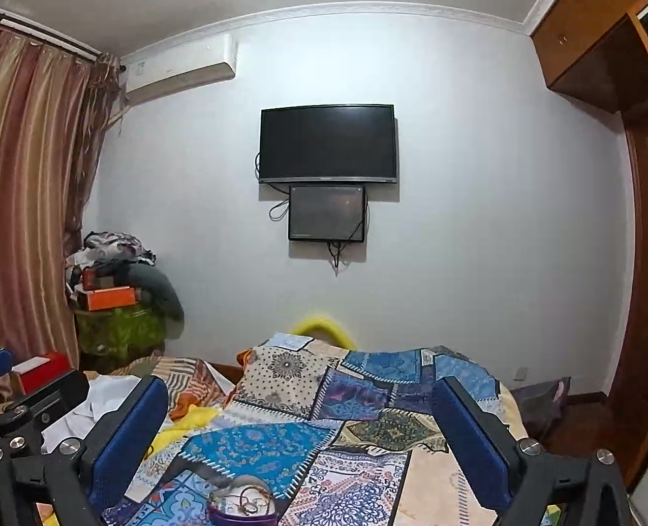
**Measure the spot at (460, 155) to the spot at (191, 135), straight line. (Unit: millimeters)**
1608 mm or so.

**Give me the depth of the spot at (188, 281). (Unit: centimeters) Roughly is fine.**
Roughly 182 cm.

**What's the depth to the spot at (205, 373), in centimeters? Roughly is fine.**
The camera is 113 cm from the spot at (205, 373).

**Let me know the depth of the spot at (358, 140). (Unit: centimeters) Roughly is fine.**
Depth: 155 cm.

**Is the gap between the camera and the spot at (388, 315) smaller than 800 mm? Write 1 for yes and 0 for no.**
0

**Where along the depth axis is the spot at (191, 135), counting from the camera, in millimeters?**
The spot at (191, 135) sits about 1764 mm away.

